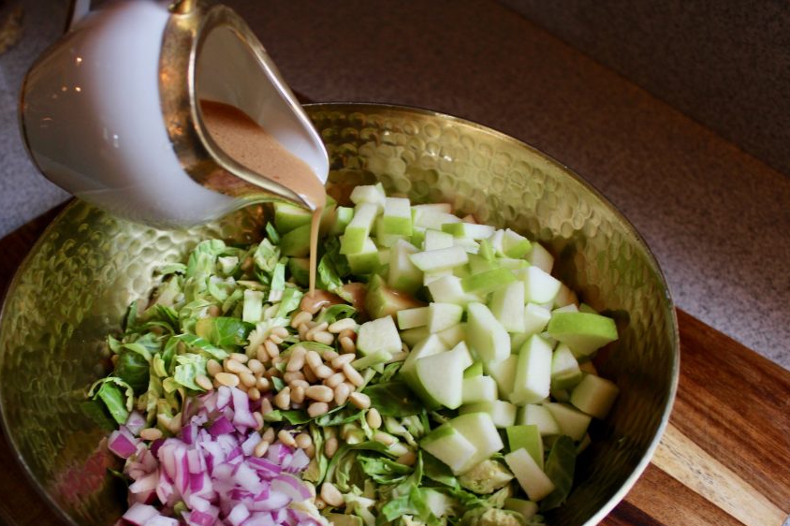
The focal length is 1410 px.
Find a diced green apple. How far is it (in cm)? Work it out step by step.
Location: (583, 330)
Endpoints: (548, 328), (618, 334)
Span in the image = sqrt((618 - 548)^2 + (334 - 328)^2) = 70 px
True span ≈ 2.9 cm
Depth = focal length * true span / span in the image = 1410 * 2.9 / 70 = 58.4 cm
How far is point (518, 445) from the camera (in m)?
0.567
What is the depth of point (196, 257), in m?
0.637
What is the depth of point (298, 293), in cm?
62.4
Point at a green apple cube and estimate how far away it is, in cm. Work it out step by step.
Location: (533, 372)
Endpoints: (526, 403), (540, 335)
Span in the image = sqrt((540 - 526)^2 + (403 - 335)^2) = 69 px
True span ≈ 2.8 cm
Depth = focal length * true span / span in the image = 1410 * 2.8 / 69 = 57.2 cm
